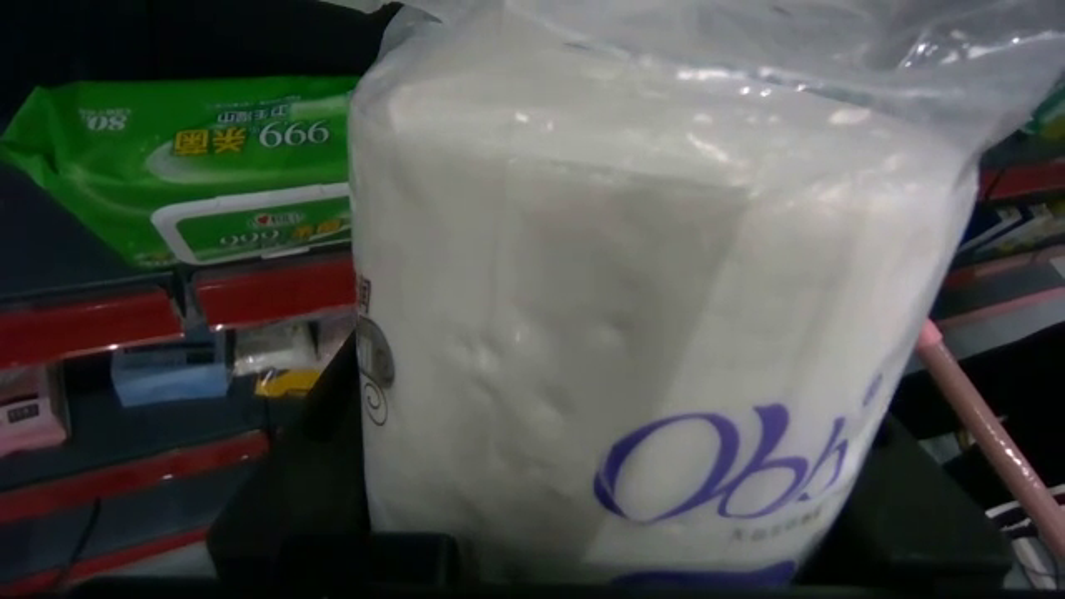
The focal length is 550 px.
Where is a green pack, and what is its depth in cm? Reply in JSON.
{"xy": [193, 167], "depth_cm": 26.5}
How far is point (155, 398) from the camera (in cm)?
67.2
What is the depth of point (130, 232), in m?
0.281
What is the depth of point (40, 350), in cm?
32.9
